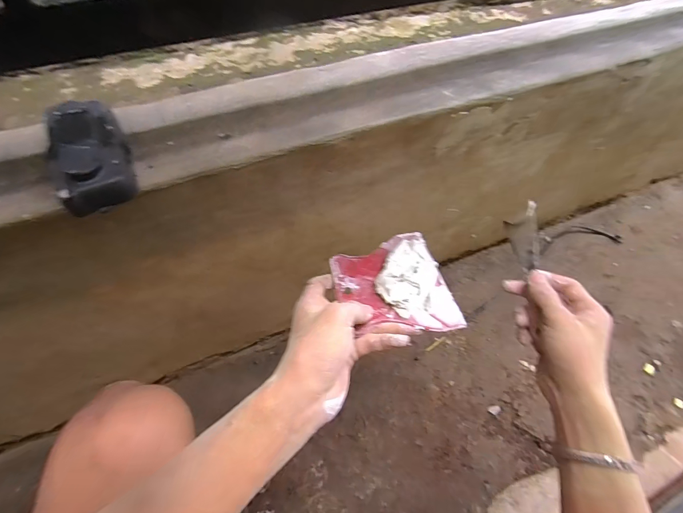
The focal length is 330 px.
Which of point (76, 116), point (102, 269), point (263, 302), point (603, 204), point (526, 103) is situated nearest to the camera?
point (76, 116)

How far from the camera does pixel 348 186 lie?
0.37 meters

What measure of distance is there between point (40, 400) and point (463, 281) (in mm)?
814

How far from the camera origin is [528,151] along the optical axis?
0.48 m

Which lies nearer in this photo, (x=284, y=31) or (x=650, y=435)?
(x=650, y=435)

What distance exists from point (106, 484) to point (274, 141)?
310 mm

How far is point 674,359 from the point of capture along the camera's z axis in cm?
73.2

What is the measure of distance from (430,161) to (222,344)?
18.28 inches

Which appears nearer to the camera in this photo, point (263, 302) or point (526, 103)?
point (526, 103)

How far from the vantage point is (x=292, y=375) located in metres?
0.25

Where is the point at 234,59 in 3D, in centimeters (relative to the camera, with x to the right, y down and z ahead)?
(-43.5, -80.4, 136.2)

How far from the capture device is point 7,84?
112.7cm

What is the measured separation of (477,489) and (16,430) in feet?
2.51

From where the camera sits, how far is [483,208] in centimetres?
58.2

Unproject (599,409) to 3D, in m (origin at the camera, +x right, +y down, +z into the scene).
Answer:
(0.227, 0.135, 0.294)

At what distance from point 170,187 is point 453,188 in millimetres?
369

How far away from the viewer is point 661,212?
933 mm

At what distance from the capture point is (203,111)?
1.062ft

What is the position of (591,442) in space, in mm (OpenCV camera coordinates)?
(216, 161, 289)

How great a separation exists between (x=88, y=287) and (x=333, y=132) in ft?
0.94

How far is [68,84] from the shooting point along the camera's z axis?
4.038 feet

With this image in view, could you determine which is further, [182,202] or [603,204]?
[603,204]

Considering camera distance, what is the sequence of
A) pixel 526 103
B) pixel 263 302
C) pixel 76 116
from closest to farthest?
pixel 76 116, pixel 526 103, pixel 263 302
